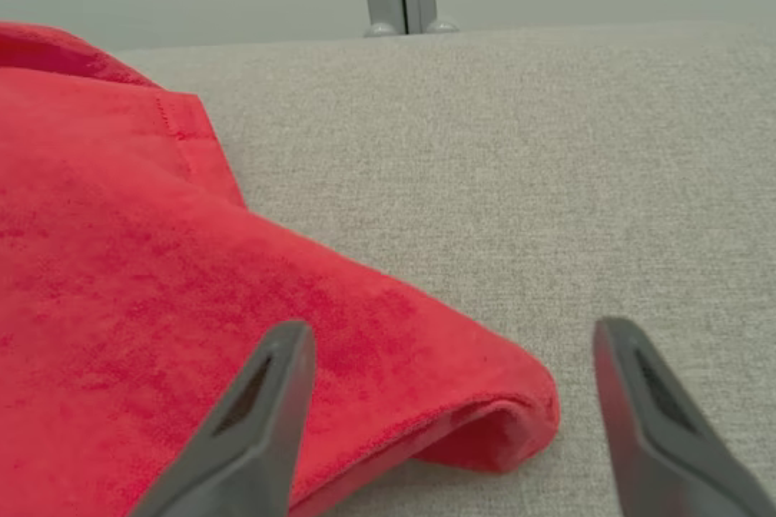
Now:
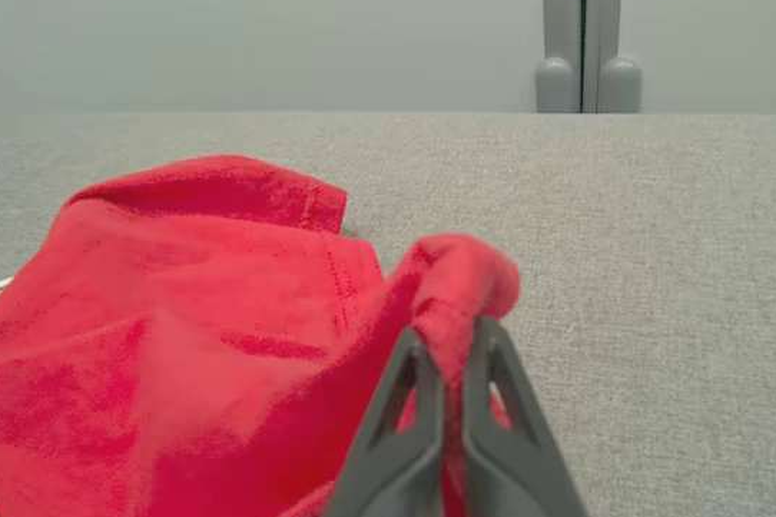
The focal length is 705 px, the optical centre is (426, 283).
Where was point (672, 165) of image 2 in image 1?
[457, 53]
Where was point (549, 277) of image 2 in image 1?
[344, 130]
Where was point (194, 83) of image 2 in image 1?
hidden
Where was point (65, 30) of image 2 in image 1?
out of view
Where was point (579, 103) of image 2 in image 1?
hidden
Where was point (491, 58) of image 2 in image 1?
[320, 27]
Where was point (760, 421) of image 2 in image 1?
[516, 203]
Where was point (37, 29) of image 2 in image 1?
out of view
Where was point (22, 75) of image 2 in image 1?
out of view
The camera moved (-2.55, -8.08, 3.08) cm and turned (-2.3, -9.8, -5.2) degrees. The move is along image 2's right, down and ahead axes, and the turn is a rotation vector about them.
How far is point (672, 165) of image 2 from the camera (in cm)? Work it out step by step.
Same point in image 1: (457, 53)
Lens distortion: small
Corrected for the turn = (457, 53) rotated by (2.3, 9.8, 5.2) degrees = (604, 24)
Shift in y = 24 - 165 = -141 px
Pixels from centre = 24 - 283 = -259 px
Depth = (focal length · move down - pixels from centre · move ahead) / shift = (705 · (-8.08) - (-259) · 3.08) / (-141) = (-5696.4 - (-797.72)) / (-141) = -4898.68 / (-141) = 34.7 cm
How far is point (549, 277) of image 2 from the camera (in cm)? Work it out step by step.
Same point in image 1: (344, 130)
Lens distortion: small
Corrected for the turn = (344, 130) rotated by (2.3, 9.8, 5.2) degrees = (480, 99)
Shift in y = 99 - 277 = -178 px
Pixels from centre = 99 - 283 = -184 px
Depth = (focal length · move down - pixels from centre · move ahead) / shift = (705 · (-8.08) - (-184) · 3.08) / (-178) = (-5696.4 - (-566.72)) / (-178) = -5129.68 / (-178) = 28.8 cm
